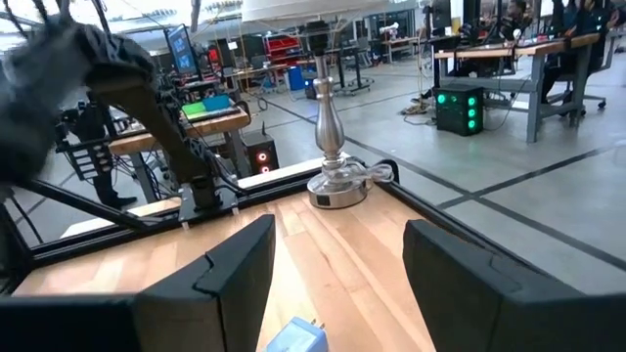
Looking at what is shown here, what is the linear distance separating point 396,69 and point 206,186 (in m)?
6.334

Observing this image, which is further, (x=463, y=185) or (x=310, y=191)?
(x=463, y=185)

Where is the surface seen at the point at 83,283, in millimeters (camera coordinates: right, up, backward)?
(-390, -187, -538)

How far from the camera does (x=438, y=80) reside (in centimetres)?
375.9

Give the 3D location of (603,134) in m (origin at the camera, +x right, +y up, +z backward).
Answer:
(2.570, 0.345, -2.778)

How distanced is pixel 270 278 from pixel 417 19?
6497 mm

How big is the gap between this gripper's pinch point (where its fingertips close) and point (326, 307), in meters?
0.330

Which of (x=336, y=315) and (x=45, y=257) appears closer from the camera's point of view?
(x=336, y=315)

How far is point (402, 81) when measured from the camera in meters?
6.028

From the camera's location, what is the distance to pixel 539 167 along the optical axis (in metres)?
2.439

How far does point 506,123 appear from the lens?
11.407 ft

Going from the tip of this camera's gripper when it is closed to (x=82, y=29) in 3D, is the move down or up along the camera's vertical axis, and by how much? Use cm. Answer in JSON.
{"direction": "up", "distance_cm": 16.9}

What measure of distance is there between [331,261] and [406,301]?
0.132 metres

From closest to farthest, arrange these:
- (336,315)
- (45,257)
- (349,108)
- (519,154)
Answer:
1. (336,315)
2. (45,257)
3. (519,154)
4. (349,108)

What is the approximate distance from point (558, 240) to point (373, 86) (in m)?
5.174

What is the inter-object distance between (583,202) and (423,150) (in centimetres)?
143.8

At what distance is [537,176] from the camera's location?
91.27 inches

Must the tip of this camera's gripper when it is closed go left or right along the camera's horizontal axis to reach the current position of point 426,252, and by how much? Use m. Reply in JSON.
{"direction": "right", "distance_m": 0.021}

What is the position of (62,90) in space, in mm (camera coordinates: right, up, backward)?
(-227, 76, -286)

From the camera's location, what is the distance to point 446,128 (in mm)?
3562

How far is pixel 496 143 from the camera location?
9.982ft

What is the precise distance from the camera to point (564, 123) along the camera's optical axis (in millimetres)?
3171

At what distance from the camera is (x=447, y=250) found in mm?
77

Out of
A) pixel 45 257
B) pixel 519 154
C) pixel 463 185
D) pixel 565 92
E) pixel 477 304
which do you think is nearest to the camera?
pixel 477 304

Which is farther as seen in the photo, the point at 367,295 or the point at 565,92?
the point at 565,92

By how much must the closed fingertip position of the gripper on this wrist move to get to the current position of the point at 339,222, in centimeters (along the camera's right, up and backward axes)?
(4.1, -7.1, -47.5)

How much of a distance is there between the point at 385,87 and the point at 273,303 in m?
6.132
